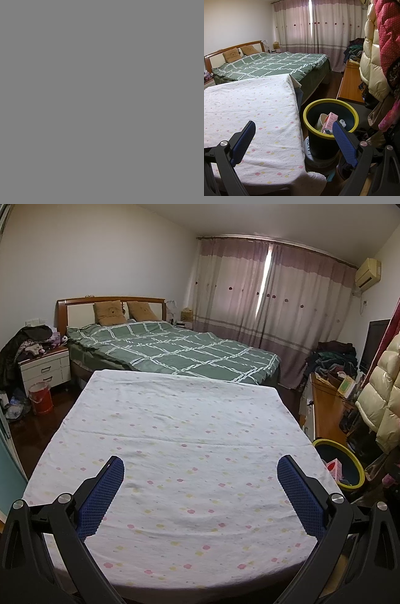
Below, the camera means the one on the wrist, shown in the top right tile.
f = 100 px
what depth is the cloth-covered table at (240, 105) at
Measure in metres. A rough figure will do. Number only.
0.39

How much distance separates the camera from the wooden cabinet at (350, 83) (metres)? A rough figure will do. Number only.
0.95

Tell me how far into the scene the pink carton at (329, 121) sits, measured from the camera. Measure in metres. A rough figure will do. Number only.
0.40

